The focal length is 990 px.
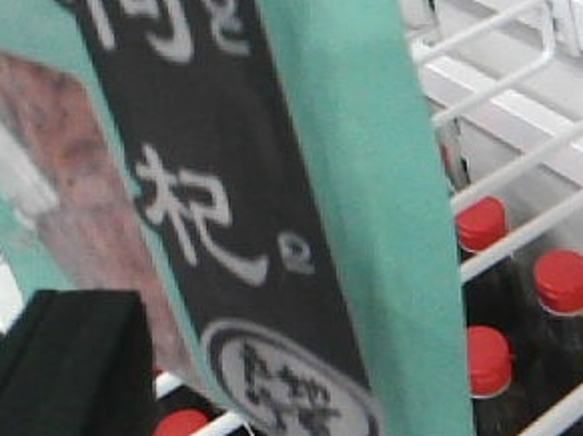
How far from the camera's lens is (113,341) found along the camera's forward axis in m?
0.108

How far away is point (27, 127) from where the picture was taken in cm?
15.3

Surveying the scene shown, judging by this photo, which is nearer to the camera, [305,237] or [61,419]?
[61,419]

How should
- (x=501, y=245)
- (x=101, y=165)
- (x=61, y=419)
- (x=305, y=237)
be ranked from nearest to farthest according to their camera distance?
(x=61, y=419), (x=305, y=237), (x=101, y=165), (x=501, y=245)

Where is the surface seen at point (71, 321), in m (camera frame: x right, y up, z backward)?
(-0.023, -0.011, -0.111)

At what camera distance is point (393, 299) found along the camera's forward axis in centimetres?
12.0

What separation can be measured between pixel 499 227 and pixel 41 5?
0.480 metres

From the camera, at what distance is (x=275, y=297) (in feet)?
0.435

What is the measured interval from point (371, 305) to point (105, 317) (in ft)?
0.105

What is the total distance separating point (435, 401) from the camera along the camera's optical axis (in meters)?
0.130

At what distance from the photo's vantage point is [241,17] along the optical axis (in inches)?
3.96

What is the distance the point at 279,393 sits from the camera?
0.492 ft

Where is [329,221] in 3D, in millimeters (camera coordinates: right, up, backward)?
(4, 0, -116)

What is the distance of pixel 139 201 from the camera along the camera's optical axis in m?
0.140

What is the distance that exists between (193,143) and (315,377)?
4.0cm

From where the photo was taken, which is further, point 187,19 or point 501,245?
point 501,245

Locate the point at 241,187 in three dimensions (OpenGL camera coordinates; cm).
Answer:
(-0.6, 0.4, -12.0)

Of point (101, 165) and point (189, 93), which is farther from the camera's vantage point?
point (101, 165)

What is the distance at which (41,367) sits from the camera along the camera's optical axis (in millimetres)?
105

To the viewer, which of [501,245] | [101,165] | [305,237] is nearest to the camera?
[305,237]

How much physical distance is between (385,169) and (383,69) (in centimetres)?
1.4
